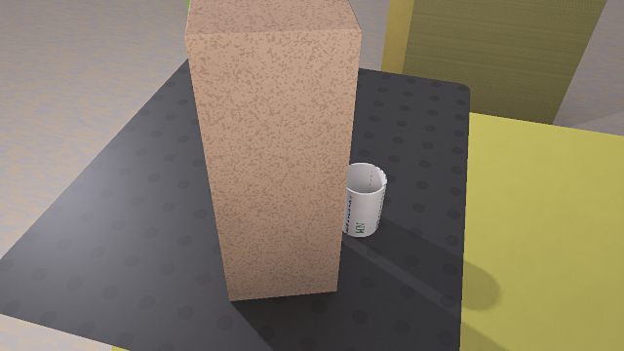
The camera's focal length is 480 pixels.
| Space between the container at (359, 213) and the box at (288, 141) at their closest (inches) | 0.5 |
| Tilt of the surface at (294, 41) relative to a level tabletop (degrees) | 90 |
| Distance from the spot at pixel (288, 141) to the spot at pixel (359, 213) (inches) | 6.0 |
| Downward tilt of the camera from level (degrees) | 43 |
